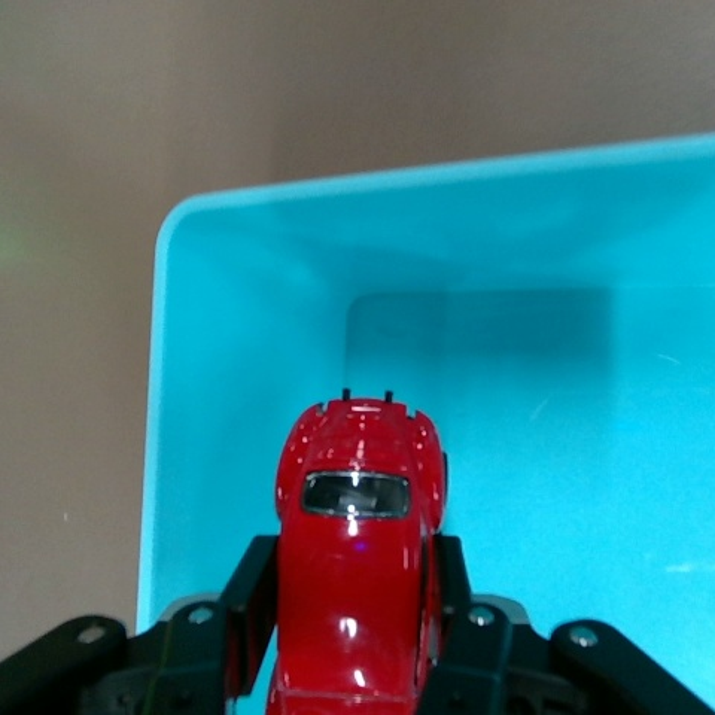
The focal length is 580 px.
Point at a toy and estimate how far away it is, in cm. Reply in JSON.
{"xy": [358, 568], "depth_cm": 13.8}
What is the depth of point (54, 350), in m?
0.338
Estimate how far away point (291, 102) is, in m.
0.281
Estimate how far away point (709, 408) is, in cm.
20.9
